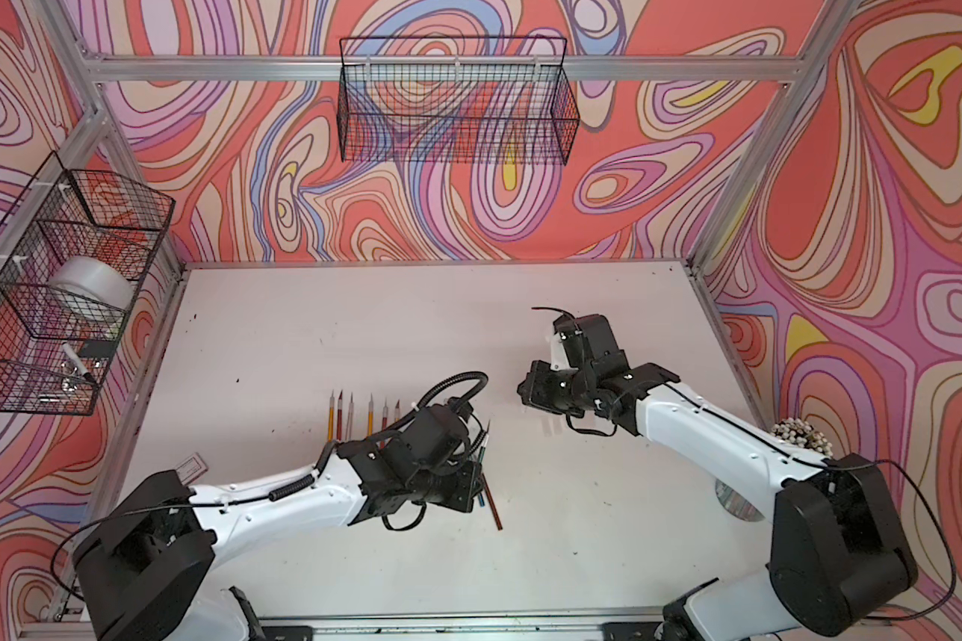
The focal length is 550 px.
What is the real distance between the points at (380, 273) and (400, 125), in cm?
34.8
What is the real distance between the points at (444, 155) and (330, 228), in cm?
29.7
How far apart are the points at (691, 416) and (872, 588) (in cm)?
18.8
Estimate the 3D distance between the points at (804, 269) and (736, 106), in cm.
31.5
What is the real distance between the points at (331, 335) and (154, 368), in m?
0.35
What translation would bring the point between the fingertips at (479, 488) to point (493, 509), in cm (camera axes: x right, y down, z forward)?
3.0, 5.4, 6.5
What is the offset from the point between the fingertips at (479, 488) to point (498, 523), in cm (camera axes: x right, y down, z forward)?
3.6, 7.1, 5.3
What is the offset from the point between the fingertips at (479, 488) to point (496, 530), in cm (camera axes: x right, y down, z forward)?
3.2, 8.3, 5.3
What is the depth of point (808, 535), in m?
0.43
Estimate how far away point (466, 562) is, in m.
0.83
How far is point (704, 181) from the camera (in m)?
1.12
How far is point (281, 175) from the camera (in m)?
1.10
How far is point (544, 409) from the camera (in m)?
0.80
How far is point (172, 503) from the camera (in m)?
0.46
